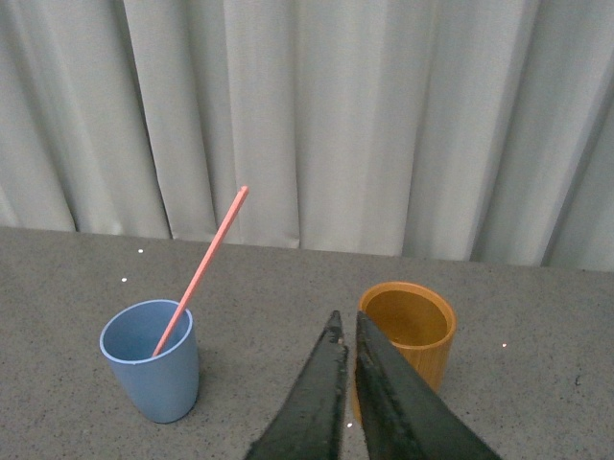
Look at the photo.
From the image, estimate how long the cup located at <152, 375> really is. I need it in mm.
My estimate is 119 mm.
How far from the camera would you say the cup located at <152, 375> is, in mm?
I'd estimate 323 mm.
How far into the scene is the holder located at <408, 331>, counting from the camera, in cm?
Roughly 37.4 cm from the viewpoint.
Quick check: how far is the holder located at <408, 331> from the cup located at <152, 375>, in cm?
approx 23.8 cm
